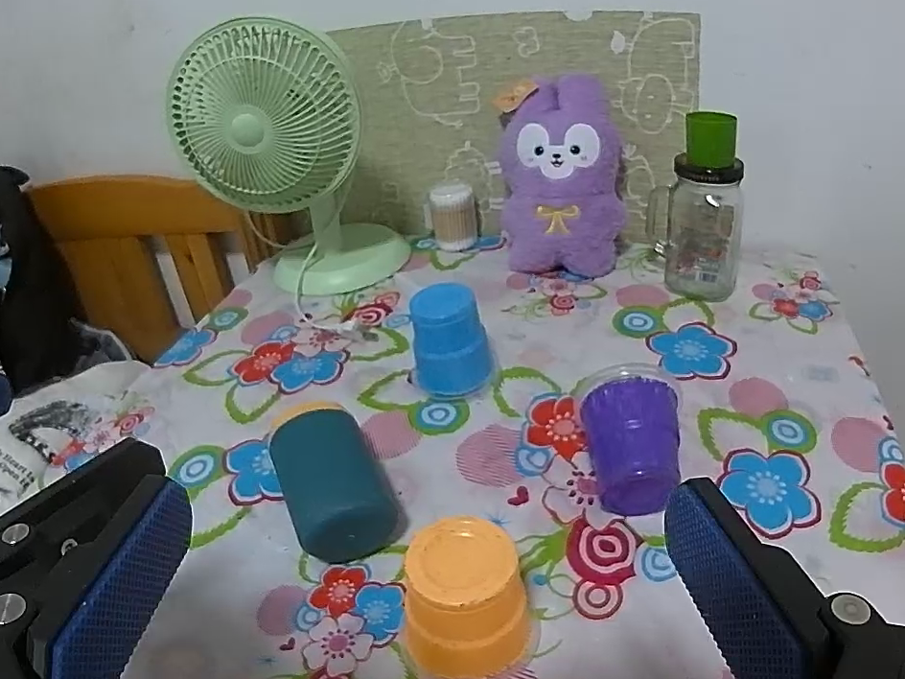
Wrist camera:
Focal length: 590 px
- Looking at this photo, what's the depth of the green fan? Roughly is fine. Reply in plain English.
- The estimated depth of the green fan from the camera is 54 cm.
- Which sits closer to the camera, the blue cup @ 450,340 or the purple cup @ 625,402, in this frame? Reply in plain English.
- In the comparison between the blue cup @ 450,340 and the purple cup @ 625,402, the closer to the camera is the purple cup.
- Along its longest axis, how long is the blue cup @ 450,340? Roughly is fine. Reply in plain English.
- The span of the blue cup @ 450,340 along its longest direction is 9 cm.
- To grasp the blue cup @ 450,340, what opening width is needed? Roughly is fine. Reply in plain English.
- The physical width of the blue cup @ 450,340 comes out to 6 cm.
